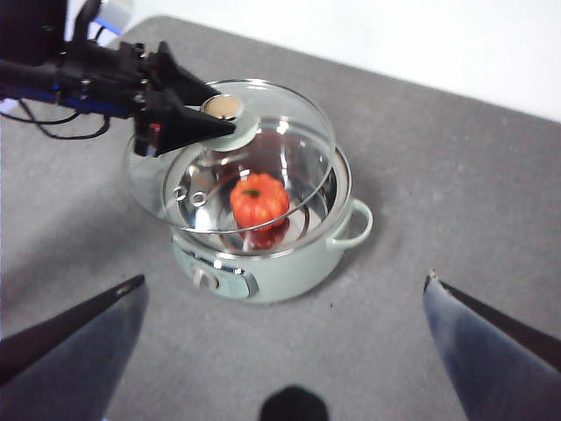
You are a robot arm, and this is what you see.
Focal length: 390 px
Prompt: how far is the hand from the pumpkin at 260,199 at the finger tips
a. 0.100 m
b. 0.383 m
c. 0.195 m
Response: b

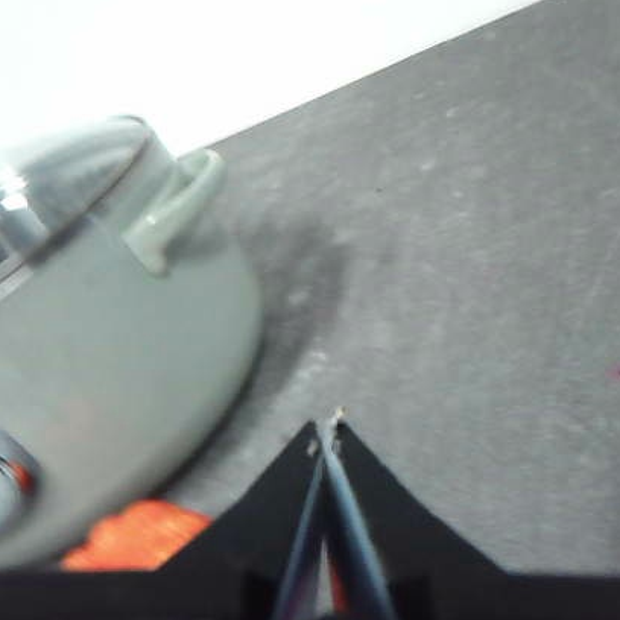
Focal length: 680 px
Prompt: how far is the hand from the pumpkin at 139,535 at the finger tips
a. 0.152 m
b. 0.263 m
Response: a

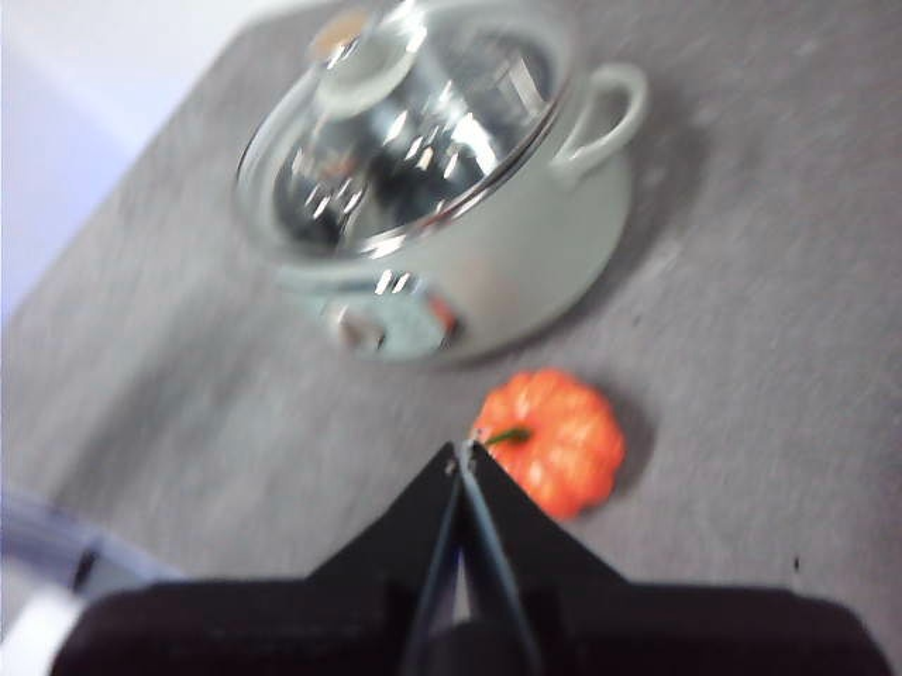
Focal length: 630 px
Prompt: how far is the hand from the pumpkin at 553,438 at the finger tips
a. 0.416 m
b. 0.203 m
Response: b

